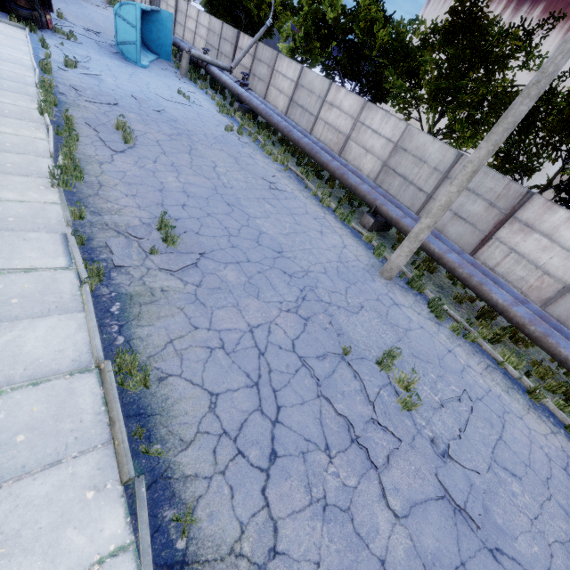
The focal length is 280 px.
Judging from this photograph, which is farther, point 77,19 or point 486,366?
point 77,19

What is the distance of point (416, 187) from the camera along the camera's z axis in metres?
12.8

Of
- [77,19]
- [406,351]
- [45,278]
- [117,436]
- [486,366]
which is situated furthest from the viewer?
[77,19]

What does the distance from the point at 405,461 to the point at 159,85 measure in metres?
19.8

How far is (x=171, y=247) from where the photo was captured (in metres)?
6.13

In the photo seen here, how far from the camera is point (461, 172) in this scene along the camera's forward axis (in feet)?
23.1

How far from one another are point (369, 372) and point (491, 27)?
17760mm

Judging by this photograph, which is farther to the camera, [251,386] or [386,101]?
[386,101]

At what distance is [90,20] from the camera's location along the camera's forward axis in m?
21.8

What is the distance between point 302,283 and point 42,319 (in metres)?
4.92

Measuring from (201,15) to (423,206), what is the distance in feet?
92.8

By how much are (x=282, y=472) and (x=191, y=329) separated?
8.34 feet

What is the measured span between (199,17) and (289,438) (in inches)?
1406

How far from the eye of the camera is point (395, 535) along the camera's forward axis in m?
3.70

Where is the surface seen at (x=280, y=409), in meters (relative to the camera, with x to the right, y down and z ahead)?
(-0.07, 1.90, 4.36)

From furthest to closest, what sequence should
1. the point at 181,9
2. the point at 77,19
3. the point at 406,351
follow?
1. the point at 181,9
2. the point at 77,19
3. the point at 406,351

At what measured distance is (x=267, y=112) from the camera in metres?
15.6

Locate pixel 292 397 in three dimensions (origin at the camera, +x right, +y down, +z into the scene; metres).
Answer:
(0.12, 1.82, 4.59)

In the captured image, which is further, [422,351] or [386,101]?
[386,101]

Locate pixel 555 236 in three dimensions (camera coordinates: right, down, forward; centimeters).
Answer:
(902, -162, 952)

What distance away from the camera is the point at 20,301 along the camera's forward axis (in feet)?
13.2

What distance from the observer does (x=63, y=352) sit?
3.72 metres

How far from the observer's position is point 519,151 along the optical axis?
12.8m
